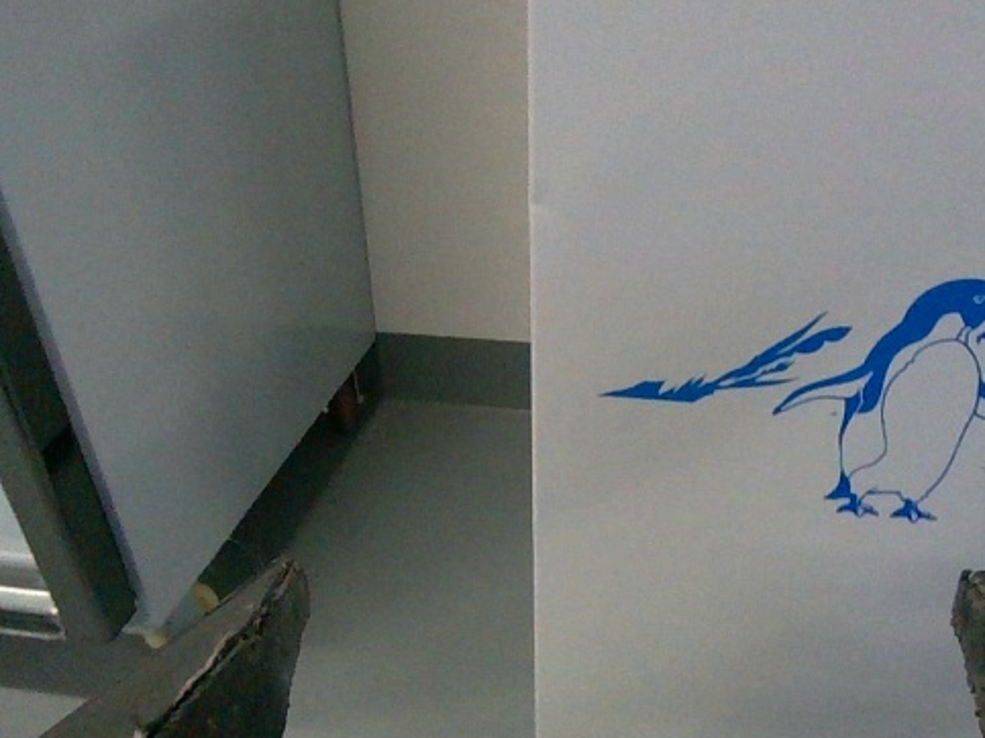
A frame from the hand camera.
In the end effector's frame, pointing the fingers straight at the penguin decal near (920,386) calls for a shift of 15 centimeters to the right and 9 centimeters down.
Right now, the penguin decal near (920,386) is 30 centimeters from the gripper tips.
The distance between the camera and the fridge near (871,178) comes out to 32 centimeters.
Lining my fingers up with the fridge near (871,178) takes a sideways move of 12 centimeters to the right.
